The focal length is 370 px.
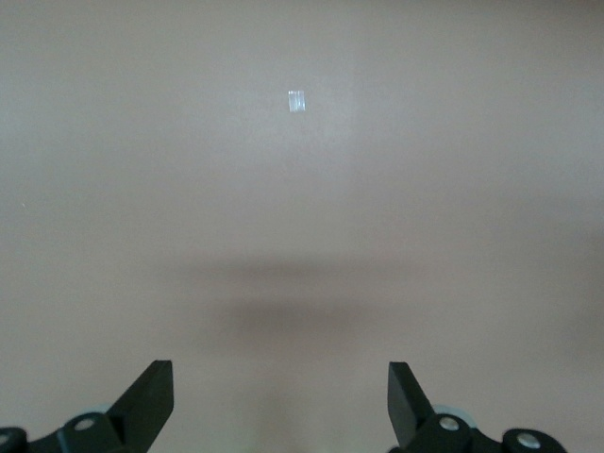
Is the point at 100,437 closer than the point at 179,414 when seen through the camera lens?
Yes

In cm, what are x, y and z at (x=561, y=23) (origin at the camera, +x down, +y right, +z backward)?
(-31.6, 39.0, -55.3)

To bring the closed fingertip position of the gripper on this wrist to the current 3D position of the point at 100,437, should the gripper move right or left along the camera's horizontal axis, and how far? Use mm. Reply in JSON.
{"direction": "left", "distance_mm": 46}

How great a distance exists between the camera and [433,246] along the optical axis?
609 mm

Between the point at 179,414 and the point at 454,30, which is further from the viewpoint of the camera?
the point at 179,414

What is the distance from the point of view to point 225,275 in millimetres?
617

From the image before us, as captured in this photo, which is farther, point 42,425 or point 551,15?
point 42,425

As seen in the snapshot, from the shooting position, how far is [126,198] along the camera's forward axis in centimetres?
59.7

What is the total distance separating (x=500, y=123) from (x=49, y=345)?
0.850 meters

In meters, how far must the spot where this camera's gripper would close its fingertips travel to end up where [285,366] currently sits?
0.508

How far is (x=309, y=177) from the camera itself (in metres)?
0.592

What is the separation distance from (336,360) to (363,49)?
51.2cm

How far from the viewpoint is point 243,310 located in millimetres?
626

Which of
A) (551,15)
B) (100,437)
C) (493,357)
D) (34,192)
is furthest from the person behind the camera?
(493,357)

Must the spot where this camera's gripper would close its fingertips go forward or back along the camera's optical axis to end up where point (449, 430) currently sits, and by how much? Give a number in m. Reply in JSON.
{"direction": "back", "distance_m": 0.063}

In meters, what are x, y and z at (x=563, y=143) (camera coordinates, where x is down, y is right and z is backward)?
(-0.139, 0.416, -0.583)

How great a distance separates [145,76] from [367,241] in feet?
1.436

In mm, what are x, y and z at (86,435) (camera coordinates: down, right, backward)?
(56, -60, -99)

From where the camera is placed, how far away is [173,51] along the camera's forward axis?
1.838ft

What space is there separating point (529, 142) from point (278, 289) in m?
0.473

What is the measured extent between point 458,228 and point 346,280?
0.667ft

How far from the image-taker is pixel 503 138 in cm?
58.1

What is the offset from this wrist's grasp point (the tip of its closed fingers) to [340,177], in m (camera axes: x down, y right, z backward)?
(-0.147, 0.067, -0.428)

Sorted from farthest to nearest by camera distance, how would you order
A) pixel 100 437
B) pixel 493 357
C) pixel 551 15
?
pixel 493 357
pixel 551 15
pixel 100 437

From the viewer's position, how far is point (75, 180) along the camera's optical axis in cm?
59.2

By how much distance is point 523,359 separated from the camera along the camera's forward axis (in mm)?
638

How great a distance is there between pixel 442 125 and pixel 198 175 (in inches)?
15.65
